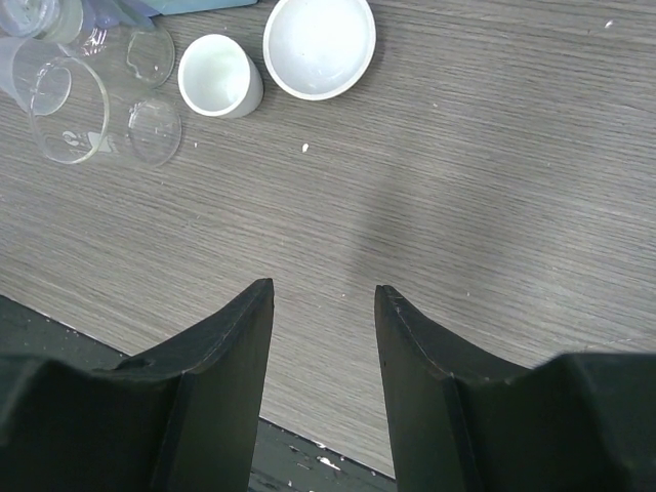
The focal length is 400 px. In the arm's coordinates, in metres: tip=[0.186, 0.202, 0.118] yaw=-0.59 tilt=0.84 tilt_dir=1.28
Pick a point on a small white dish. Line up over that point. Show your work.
Small white dish: pixel (320, 41)
Going straight down, the gripper lands at: (377, 262)
Error right in the picture ≈ -0.033 m
Error up in the picture ≈ 0.131 m
Picture right, in the arm's axes = (cos(yaw), sin(yaw)) = (cos(-0.59), sin(-0.59)) = (0.831, -0.556)
Picture up, in the arm's axes = (-sin(yaw), cos(yaw)) = (0.556, 0.831)
Move = error right * picture right + error up * picture up = -0.033 * (0.831, -0.556) + 0.131 * (0.556, 0.831) = (0.045, 0.127) m
Goal = tip + move = (0.186, 0.202) + (0.045, 0.127) = (0.231, 0.329) m
Length of the move = sqrt(0.045^2 + 0.127^2) = 0.135 m
Already lined up (within 0.02 m)? 0.135 >= 0.02, so no
